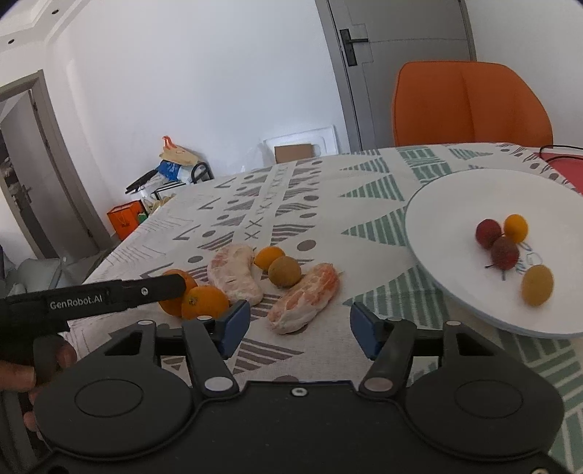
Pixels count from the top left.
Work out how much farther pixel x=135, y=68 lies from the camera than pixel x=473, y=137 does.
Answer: 85.8 centimeters
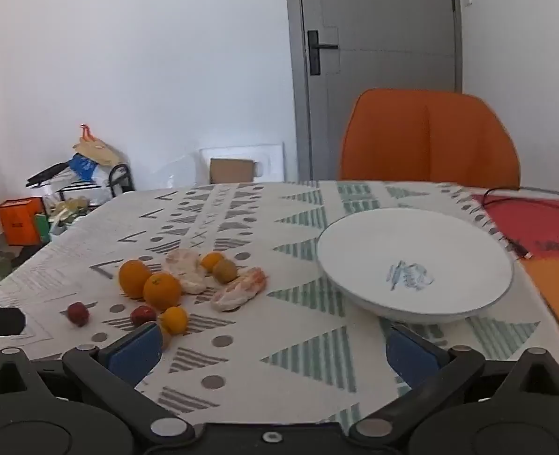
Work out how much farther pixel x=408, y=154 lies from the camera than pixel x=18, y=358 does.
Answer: 74.4 centimeters
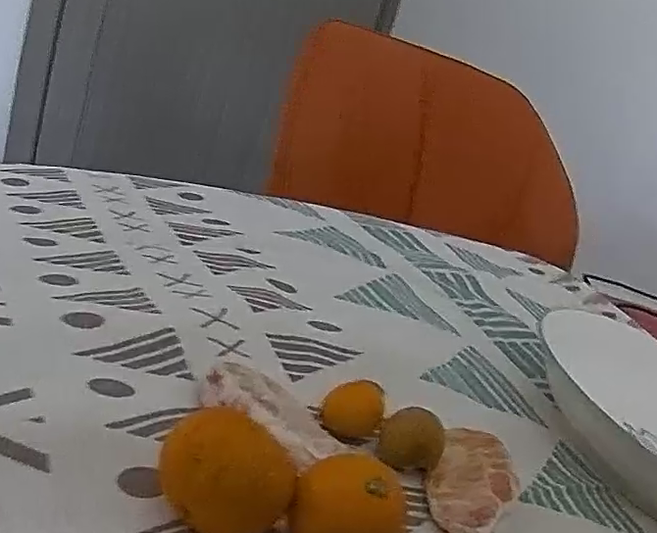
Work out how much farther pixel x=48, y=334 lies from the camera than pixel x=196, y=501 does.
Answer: 8.0 centimeters
